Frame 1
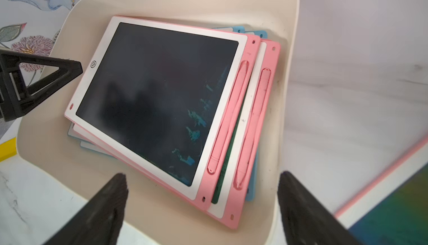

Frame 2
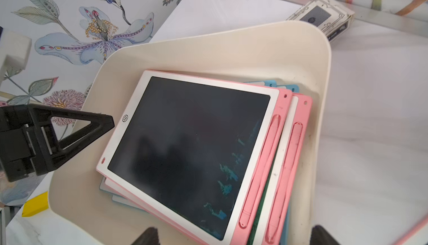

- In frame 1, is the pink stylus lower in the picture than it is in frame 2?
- No.
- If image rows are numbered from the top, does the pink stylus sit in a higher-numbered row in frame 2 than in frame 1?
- Yes.
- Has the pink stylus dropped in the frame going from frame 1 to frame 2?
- Yes.
